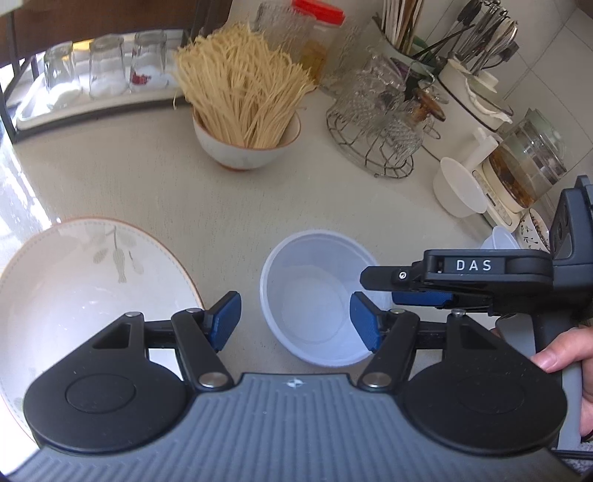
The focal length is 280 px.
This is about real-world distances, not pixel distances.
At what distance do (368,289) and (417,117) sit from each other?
24.4 centimetres

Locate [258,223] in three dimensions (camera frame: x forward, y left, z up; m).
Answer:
(0.284, 0.039, 0.010)

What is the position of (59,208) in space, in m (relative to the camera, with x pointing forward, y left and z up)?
(0.206, 0.245, 0.025)

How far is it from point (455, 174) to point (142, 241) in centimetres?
50.1

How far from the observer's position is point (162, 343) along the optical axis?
87mm

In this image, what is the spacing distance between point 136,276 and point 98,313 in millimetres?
51

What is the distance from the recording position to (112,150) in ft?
0.86

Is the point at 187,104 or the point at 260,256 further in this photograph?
the point at 187,104

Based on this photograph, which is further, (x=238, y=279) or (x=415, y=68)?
(x=415, y=68)

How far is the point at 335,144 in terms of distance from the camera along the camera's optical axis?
399 mm

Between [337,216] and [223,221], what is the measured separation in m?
0.13

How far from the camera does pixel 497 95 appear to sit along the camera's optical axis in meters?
0.40

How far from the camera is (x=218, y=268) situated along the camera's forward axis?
0.799 feet

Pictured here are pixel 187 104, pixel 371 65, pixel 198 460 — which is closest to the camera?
pixel 198 460

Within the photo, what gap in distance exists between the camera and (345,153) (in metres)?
0.40

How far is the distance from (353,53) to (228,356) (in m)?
0.51

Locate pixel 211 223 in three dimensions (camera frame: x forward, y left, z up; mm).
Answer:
(264, 84, 9)

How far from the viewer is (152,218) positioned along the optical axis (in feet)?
0.80

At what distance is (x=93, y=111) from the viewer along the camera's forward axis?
265mm

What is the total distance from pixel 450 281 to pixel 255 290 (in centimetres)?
16.5

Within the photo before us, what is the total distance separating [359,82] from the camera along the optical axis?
0.33 metres

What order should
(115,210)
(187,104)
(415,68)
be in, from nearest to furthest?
(115,210) → (187,104) → (415,68)
